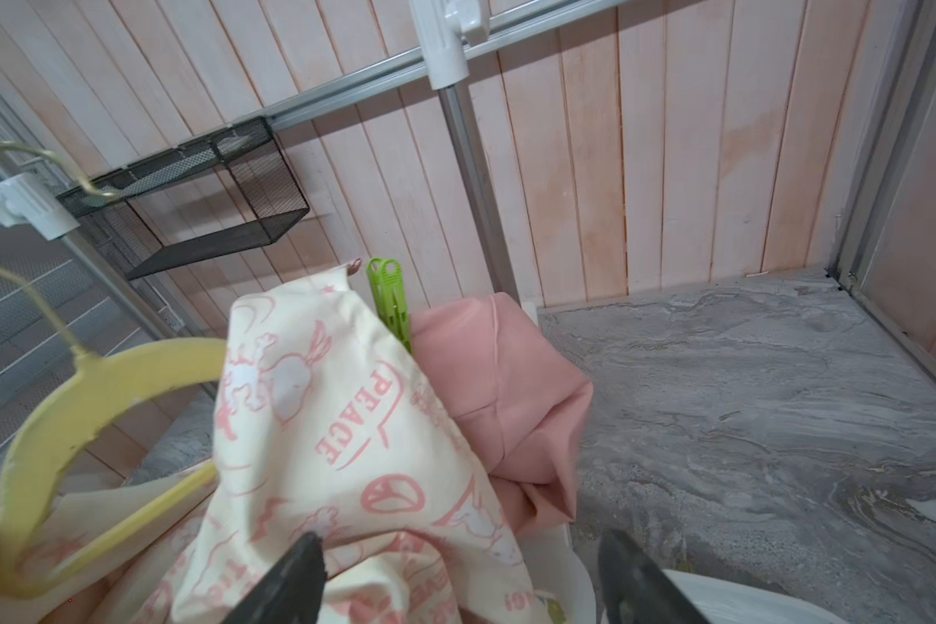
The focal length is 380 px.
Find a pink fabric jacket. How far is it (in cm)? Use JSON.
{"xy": [515, 396], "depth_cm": 24.9}
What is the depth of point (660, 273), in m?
0.594
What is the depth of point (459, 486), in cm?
18.8
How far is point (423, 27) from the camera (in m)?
0.247
